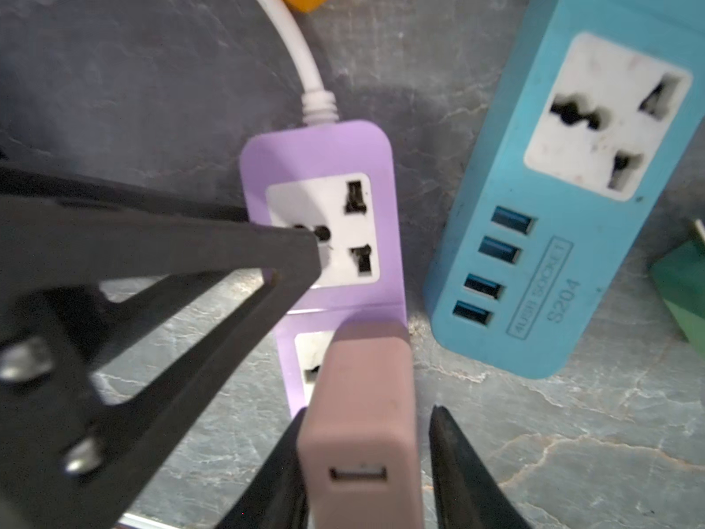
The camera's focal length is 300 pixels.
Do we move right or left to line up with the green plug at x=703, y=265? right
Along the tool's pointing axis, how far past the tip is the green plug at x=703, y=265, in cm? about 3 centimeters
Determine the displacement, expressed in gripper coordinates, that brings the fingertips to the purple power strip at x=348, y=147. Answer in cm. left by 1 centimeter, then up by 7 centimeters, then forward by 3 centimeters
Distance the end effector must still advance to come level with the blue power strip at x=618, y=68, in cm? about 3 centimeters
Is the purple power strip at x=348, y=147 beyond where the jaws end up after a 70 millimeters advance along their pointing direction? no
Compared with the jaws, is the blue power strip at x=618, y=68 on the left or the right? right
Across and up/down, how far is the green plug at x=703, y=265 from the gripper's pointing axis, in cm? right by 12 centimeters, then up by 4 centimeters
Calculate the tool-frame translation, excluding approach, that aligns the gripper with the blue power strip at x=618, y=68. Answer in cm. right by 7 centimeters, then up by 9 centimeters
